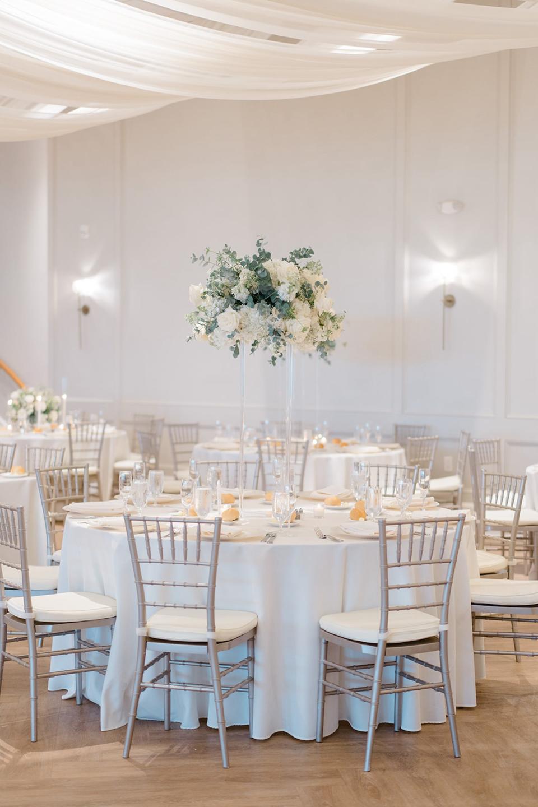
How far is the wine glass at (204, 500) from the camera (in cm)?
392.8
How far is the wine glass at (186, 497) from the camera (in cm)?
415.6
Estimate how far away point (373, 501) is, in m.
4.008
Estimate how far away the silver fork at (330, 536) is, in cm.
384.4
